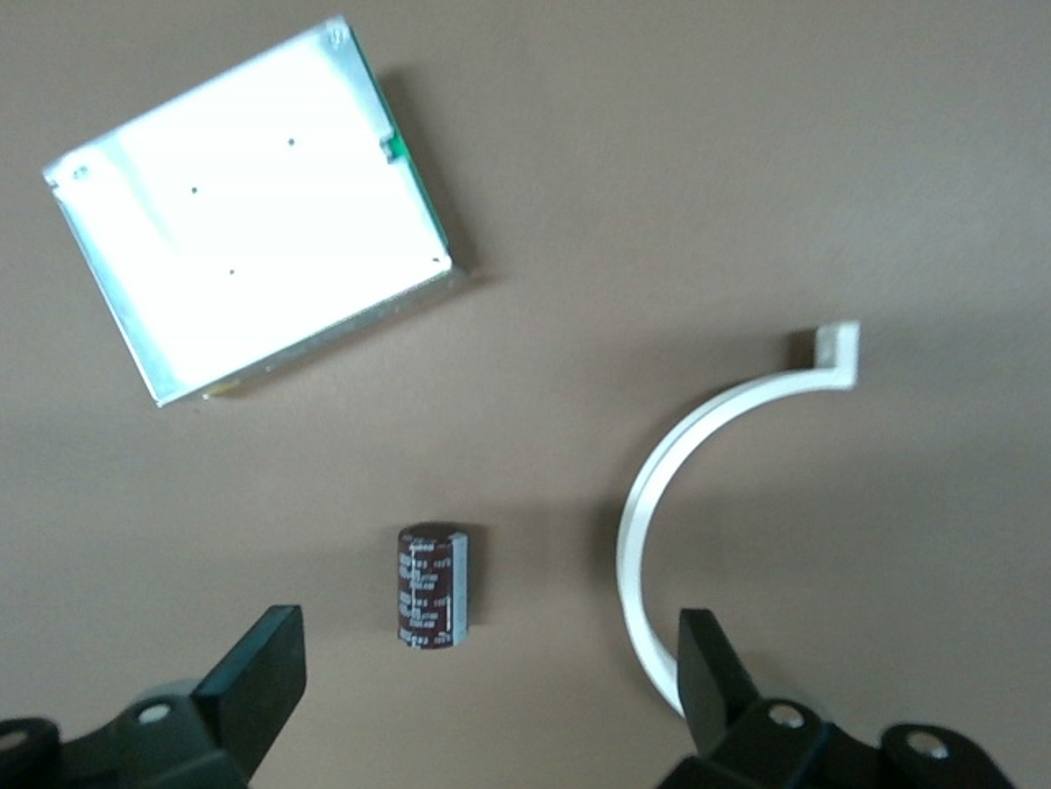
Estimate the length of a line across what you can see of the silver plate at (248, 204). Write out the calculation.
Real size: about 13.1 cm
Edge pixels: (103, 296), (406, 145)
Size in pixels = sqrt((406 - 103)^2 + (296 - 145)^2) = 339 px
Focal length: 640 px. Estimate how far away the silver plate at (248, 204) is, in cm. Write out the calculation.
Distance from the camera = focal length * real size / size in pixels = 640 * 13.1 / 339 = 24.7 cm
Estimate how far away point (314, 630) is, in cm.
29.4
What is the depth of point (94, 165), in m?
0.238
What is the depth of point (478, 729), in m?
0.295
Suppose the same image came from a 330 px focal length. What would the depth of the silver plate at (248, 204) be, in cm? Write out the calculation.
Distance from the camera = focal length * real size / size in pixels = 330 * 13.1 / 339 = 12.8 cm
